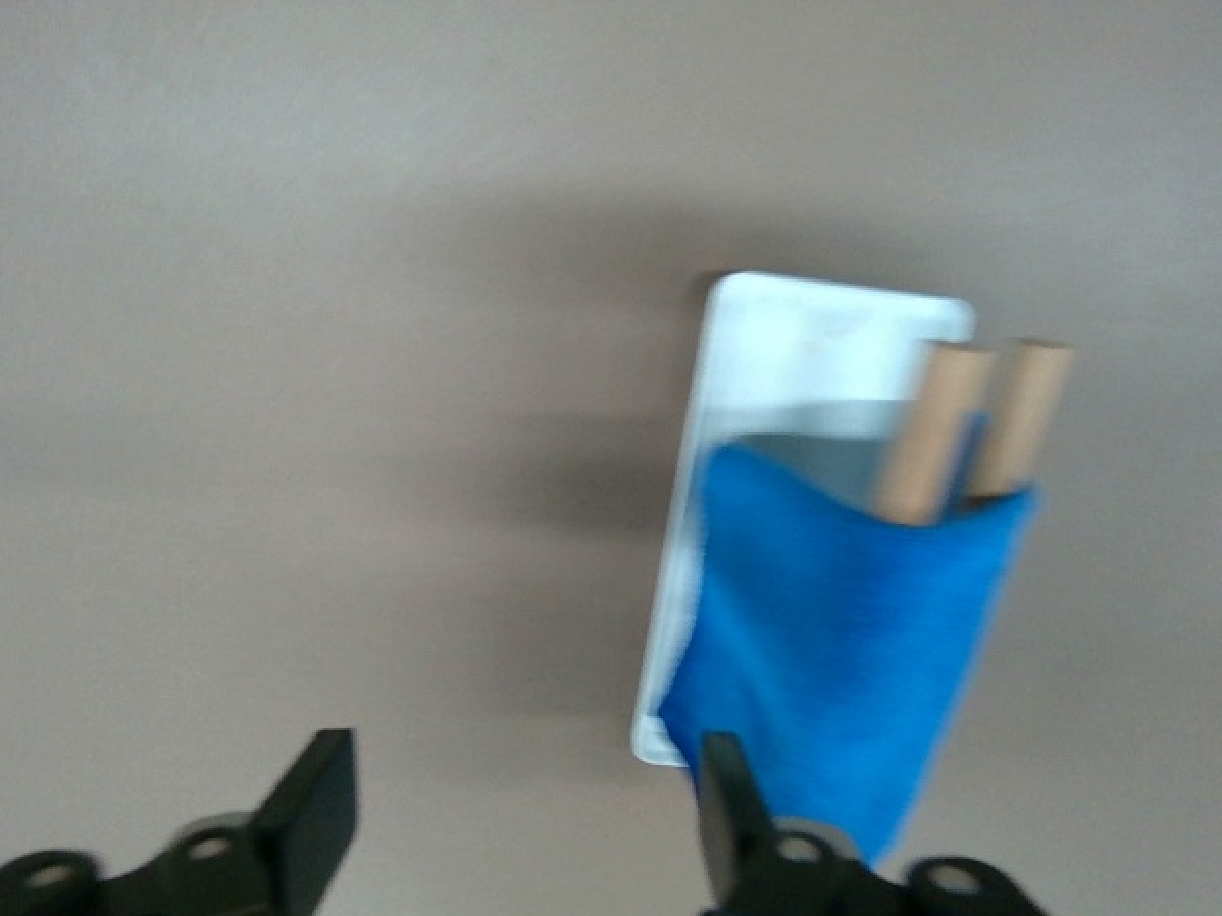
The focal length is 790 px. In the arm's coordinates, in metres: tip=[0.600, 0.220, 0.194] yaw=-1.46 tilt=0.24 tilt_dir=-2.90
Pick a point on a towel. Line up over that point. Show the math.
Towel: pixel (839, 627)
Spot straight below the gripper: (536, 501)
Gap right in the picture ≈ 0.094 m
Gap up in the picture ≈ -0.004 m
Picture right, in the arm's axes = (cos(yaw), sin(yaw)) = (cos(-1.46), sin(-1.46)) = (0.111, -0.994)
Picture up, in the arm's axes = (-sin(yaw), cos(yaw)) = (0.994, 0.111)
Move = gap right · picture right + gap up · picture up = 0.094 · (0.111, -0.994) + (-0.004) · (0.994, 0.111) = (0.006, -0.094) m
New position = tip + move = (0.600, 0.220) + (0.006, -0.094) = (0.606, 0.126) m
Distance to move = √(0.006² + (-0.094)²) = 0.094 m
Already lined up (within 0.02 m)? 0.094 ≥ 0.02, so no
